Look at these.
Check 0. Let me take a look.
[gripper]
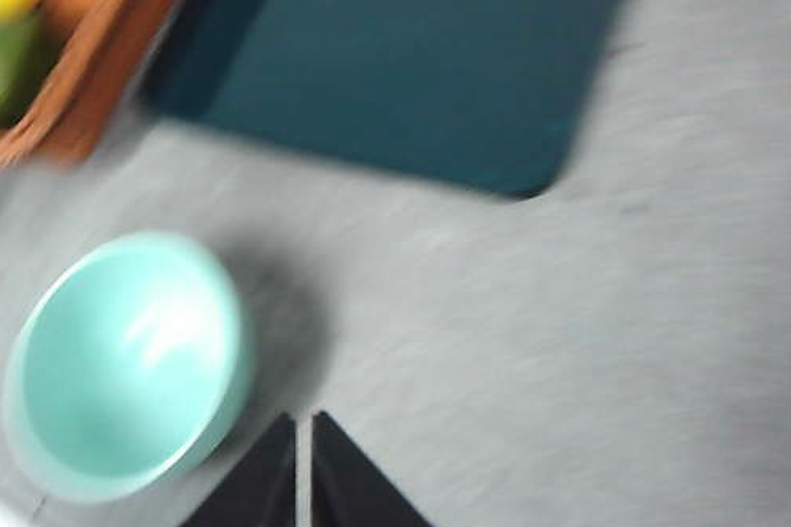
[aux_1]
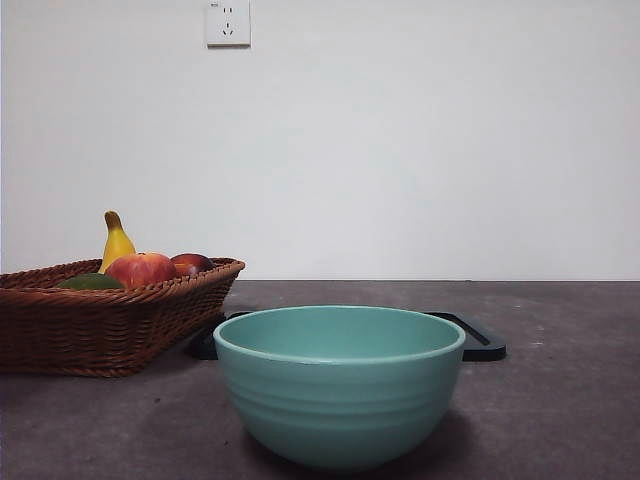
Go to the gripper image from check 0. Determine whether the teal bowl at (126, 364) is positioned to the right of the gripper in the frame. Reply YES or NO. NO.
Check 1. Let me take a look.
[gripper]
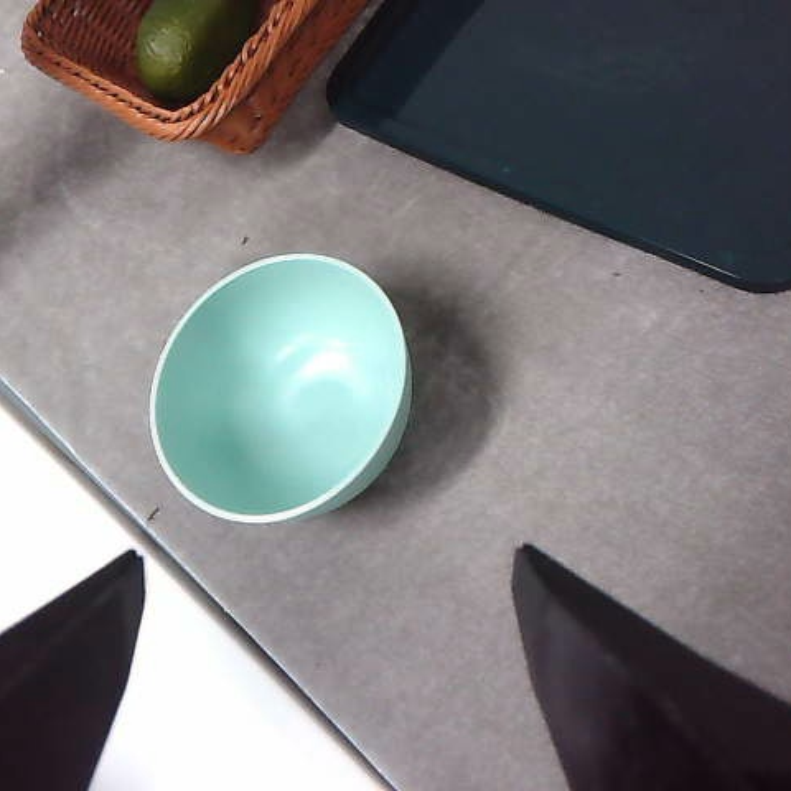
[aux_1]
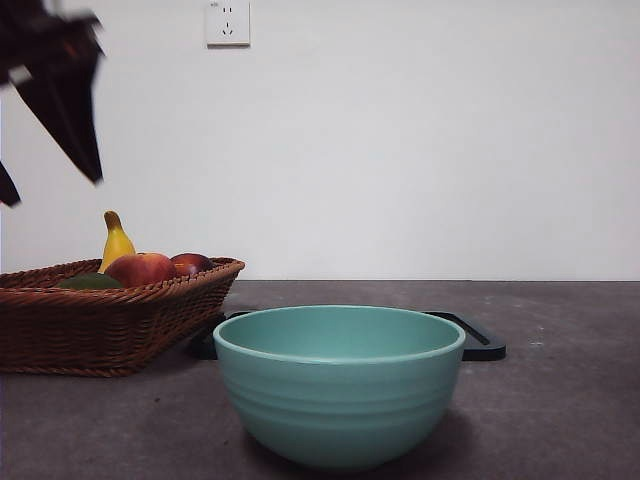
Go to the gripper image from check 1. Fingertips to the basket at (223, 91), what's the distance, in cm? Approx. 31.2 centimeters.
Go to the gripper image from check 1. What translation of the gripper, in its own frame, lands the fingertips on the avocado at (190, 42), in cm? 7.7 centimeters left; 10.5 centimeters up; 35.9 centimeters forward.
